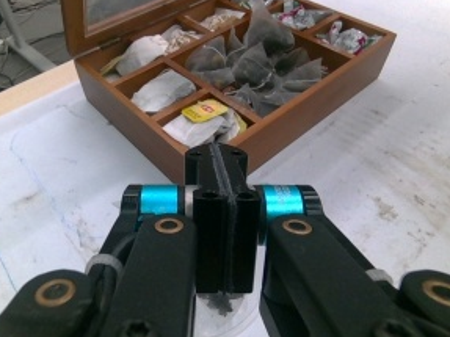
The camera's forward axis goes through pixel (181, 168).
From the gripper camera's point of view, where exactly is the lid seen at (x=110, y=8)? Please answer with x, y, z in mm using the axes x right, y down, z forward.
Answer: (-67, -149, 318)
